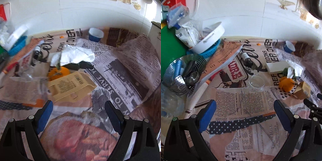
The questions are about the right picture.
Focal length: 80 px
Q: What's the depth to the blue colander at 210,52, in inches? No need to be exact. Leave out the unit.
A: 11
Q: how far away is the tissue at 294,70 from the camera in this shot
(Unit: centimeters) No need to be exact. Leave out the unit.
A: 21
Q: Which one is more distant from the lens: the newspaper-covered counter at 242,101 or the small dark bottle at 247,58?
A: small dark bottle
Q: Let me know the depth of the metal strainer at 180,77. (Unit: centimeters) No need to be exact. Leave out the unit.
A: 18
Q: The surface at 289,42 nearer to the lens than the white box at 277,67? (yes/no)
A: No.
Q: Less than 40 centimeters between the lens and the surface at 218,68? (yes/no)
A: Yes.
